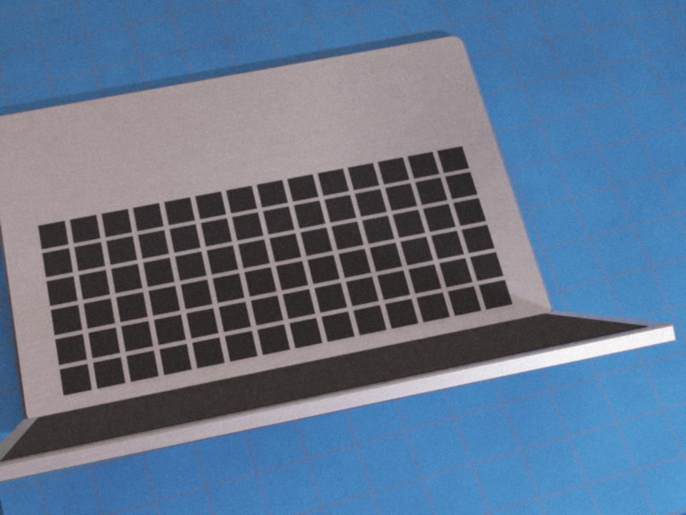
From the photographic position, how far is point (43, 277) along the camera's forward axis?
806 mm

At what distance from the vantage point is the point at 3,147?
846 millimetres

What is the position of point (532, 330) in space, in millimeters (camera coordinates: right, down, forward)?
(97, 37, 708)

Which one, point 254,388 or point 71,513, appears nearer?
point 254,388

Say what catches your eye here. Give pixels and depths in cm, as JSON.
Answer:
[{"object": "laptop", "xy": [268, 255], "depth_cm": 81.5}]

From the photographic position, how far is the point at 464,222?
32.61 inches

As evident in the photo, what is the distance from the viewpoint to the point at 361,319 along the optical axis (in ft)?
2.61

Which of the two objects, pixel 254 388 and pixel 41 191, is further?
pixel 41 191

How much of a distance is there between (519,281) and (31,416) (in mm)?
292

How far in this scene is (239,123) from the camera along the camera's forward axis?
2.817 ft

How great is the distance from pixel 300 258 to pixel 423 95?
0.14 meters

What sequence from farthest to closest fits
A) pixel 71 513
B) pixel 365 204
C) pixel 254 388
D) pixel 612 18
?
pixel 612 18, pixel 365 204, pixel 71 513, pixel 254 388

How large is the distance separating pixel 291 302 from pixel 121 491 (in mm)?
145

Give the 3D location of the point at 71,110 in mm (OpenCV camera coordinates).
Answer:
(-170, -92, 860)

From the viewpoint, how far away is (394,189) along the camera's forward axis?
83.8 centimetres

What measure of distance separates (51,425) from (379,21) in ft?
1.20

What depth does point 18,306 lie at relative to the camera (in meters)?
0.80

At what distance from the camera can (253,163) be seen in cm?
84.5
